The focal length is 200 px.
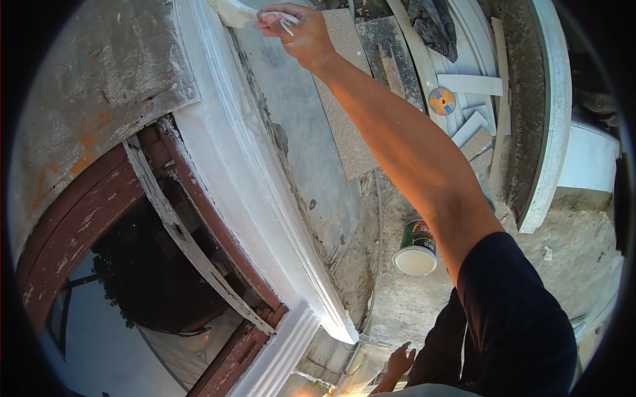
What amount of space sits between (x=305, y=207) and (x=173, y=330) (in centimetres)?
81.1

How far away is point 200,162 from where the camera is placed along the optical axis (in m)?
0.335

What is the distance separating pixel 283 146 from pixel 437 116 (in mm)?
500

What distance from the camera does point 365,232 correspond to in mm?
927

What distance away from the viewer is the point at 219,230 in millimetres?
392

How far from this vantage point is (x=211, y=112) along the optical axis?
0.302 meters

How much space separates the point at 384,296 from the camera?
4.582 ft

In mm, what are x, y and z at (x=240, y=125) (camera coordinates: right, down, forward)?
(-130, -134, 304)

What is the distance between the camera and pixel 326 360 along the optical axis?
5.415ft

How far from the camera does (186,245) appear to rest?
309 millimetres

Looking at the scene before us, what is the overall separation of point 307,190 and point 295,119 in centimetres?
19.0

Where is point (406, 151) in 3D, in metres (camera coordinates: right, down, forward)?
(0.090, -0.055, 0.188)

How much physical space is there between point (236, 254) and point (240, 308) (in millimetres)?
136

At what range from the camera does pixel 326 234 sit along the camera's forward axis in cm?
62.7

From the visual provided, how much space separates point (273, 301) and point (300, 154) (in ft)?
1.375

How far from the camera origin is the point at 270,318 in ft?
1.721

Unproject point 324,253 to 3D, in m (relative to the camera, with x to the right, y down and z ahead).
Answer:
(0.020, 0.154, 0.632)
